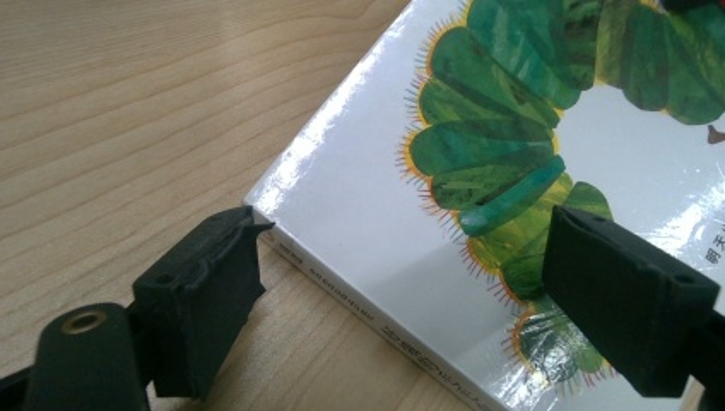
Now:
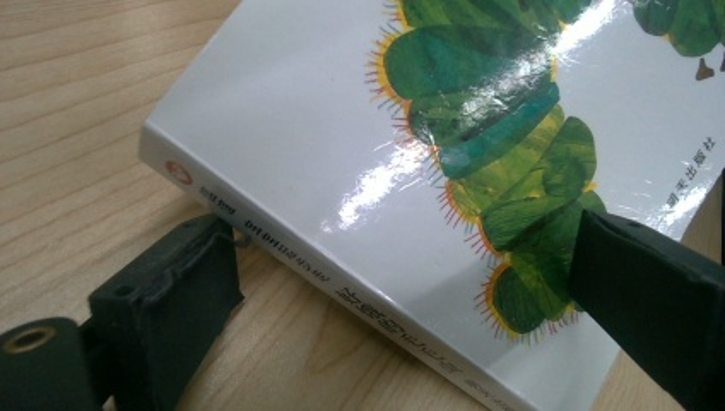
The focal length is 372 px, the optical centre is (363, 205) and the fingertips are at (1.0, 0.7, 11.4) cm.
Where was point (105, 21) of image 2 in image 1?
[215, 51]
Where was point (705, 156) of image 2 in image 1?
out of view
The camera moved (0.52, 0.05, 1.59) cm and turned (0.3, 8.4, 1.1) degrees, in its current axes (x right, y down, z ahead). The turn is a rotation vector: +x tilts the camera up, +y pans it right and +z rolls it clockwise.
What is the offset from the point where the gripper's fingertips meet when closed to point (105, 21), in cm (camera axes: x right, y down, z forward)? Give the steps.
Match in image 1: (215, 51)
Lens distortion: small
Without the rotation = (215, 51) rotated by (-0.3, -8.4, -1.1) degrees = (145, 46)
Disparity in x = 145 - 105 = 40 px
Pixels from centre = 145 - 363 = -218 px
Depth = (focal length × move right - pixels from centre × move ahead) / disparity = (372 × 0.52 - (-218) × 1.59) / 40 = (193.44 - (-346.62)) / 40 = 540.06 / 40 = 13.5 cm
Right of the camera ≈ -9.5 cm
Down from the camera ≈ -6.8 cm
From the fingertips = (right, down, depth) - fingertips = (-9.5, -6.8, 13.5) - (1.0, 0.7, 11.4) = (-10.5, -7.5, 2.1) cm
Between the fingers? no
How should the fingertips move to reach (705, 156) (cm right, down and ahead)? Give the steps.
Match in image 1: out of view, so can't triangulate
Depth by eye ≈ 11.3 cm
Right of the camera = (x - centre x) × depth / focal length = (705 - 363) × 11.3 / 372 = 10.4 cm
Down from the camera = (y - centre y) × depth / focal length = (156 - 205) × 11.3 / 372 = -1.5 cm
From the fingertips = (right, down, depth) - fingertips = (10.4, -1.5, 11.3) - (1.0, 0.7, 11.4) = (9.4, -2.2, -0.1) cm
Between the fingers? no
